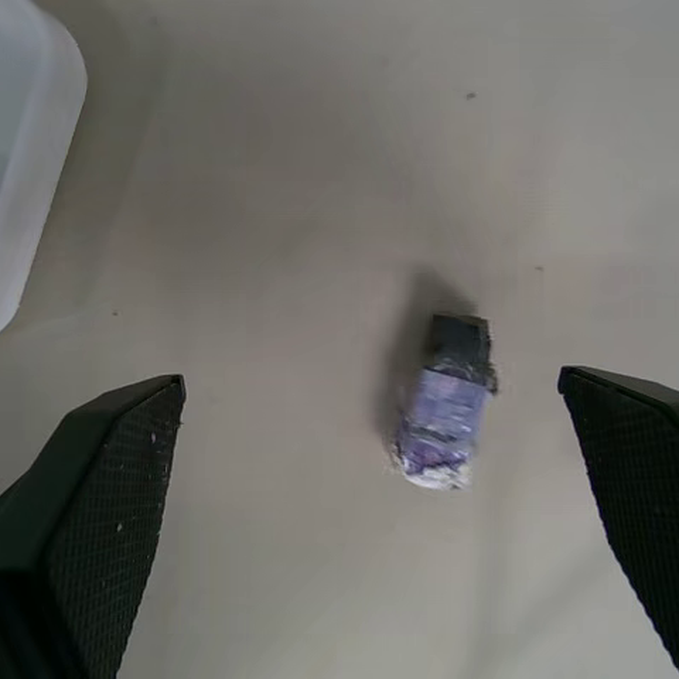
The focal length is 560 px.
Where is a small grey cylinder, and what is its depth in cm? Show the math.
Pixel: (443, 409)
Opposite edges: (423, 485), (475, 316)
Apparent span = sqrt((475 - 423)^2 + (485 - 316)^2) = 177 px
Physical span ≈ 4.5 cm
Depth = focal length * physical span / apparent span = 560 * 4.5 / 177 = 14.2 cm
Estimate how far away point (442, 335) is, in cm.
13.9
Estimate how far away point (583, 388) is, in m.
0.096
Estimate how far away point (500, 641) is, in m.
0.157
